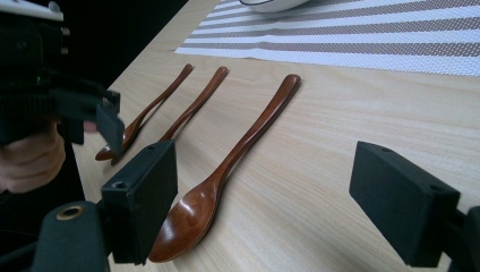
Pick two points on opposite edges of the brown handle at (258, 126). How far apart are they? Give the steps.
Actual size: about 10.9 cm
Endpoints: (218, 180), (297, 76)
Apparent size = sqrt((297 - 218)^2 + (180 - 76)^2) = 131 px
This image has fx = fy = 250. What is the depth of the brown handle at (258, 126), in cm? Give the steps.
Depth = focal length * actual size / apparent size = 250 * 10.9 / 131 = 20.8 cm
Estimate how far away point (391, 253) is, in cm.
11.3
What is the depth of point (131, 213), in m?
0.064
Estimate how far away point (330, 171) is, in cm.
15.2
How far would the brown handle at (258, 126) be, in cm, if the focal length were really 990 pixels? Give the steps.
Depth = focal length * actual size / apparent size = 990 * 10.9 / 131 = 82.4 cm
